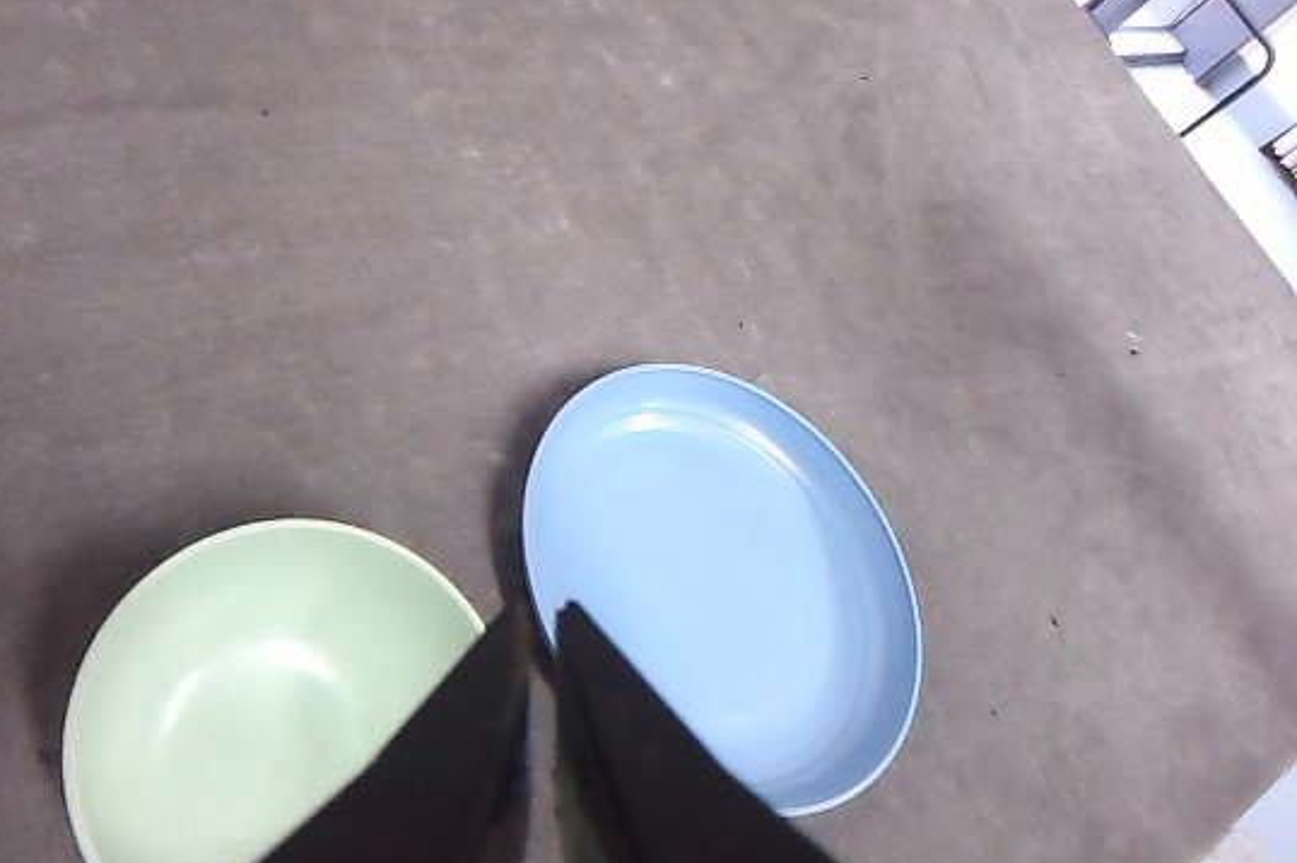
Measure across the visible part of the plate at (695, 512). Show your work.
Actual size: about 20.0 cm
Opposite edges: (548, 430), (913, 707)
Size in pixels = sqrt((913 - 548)^2 + (707 - 430)^2) = 458 px
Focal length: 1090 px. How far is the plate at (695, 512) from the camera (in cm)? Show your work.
Depth = focal length * actual size / size in pixels = 1090 * 20.0 / 458 = 47.6 cm
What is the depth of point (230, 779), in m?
0.369
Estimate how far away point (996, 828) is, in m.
0.499
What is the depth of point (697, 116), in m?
0.674
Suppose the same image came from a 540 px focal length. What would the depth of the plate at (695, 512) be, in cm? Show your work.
Depth = focal length * actual size / size in pixels = 540 * 20.0 / 458 = 23.6 cm
